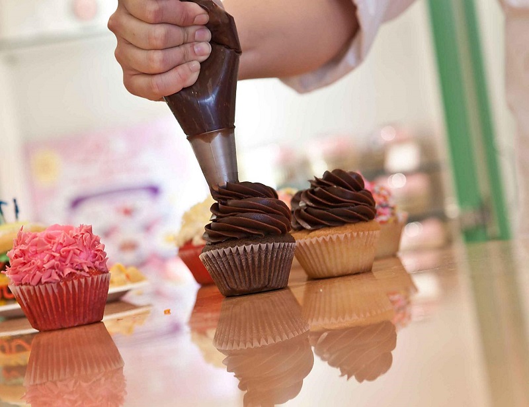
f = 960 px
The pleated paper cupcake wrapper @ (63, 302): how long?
~2.4 inches
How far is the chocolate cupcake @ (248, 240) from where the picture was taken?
~26.3 inches
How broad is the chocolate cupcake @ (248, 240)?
~2.4 inches
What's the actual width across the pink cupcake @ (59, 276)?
~2.7 inches
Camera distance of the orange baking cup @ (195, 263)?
~35.7 inches
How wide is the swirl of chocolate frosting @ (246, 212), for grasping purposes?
~2.1 inches
